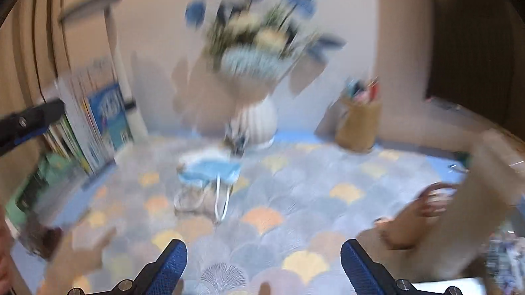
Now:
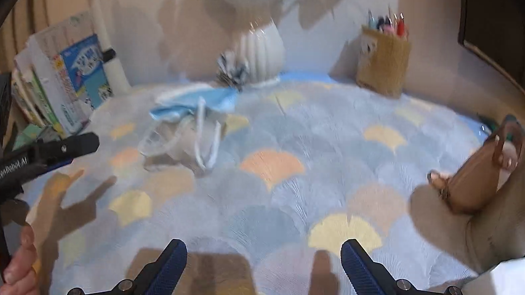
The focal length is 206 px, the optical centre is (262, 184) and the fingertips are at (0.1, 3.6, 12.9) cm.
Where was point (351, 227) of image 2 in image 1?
[309, 260]
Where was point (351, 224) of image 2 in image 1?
[309, 258]
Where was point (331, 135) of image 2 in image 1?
[306, 194]
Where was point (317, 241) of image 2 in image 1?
[288, 267]
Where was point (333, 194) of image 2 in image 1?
[301, 237]
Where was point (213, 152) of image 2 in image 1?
[224, 209]
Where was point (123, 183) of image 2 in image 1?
[158, 225]
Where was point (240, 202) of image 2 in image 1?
[242, 242]
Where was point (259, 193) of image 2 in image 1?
[254, 236]
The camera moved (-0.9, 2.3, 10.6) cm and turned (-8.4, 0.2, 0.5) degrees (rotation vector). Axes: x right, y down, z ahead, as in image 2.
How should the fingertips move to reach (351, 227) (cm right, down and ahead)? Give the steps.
In image 1: (309, 260)
Lens distortion: small
With the camera's turn undone = (309, 260) rotated by (8.4, -0.2, -0.5) degrees = (307, 227)
Shift in x = 307 - 351 = -44 px
Pixels from centre = 307 - 262 = 45 px
Depth = (focal length * move right - pixels from centre * move ahead) / shift = (206 * (-0.9) - 45 * 10.6) / (-44) = (-185.4 - 477) / (-44) = -662.4 / (-44) = 15.1 cm
Right of the camera: about 7.1 cm
Down from the camera: about 3.5 cm
From the fingertips = (right, down, depth) - fingertips = (7.1, 3.5, 15.1) - (0.1, 3.6, 12.9) = (7.0, -0.1, 2.2) cm
Between the fingers? no
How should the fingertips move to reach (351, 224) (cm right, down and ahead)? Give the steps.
In image 1: (309, 258)
Lens distortion: small
With the camera's turn undone = (309, 258) rotated by (8.4, -0.2, -0.5) degrees = (307, 225)
Shift in x = 307 - 351 = -44 px
Pixels from centre = 307 - 262 = 45 px
Depth = (focal length * move right - pixels from centre * move ahead) / shift = (206 * (-0.9) - 45 * 10.6) / (-44) = (-185.4 - 477) / (-44) = -662.4 / (-44) = 15.1 cm
Right of the camera: about 7.1 cm
Down from the camera: about 3.2 cm
From the fingertips = (right, down, depth) - fingertips = (7.1, 3.2, 15.1) - (0.1, 3.6, 12.9) = (7.0, -0.4, 2.2) cm
Between the fingers? no
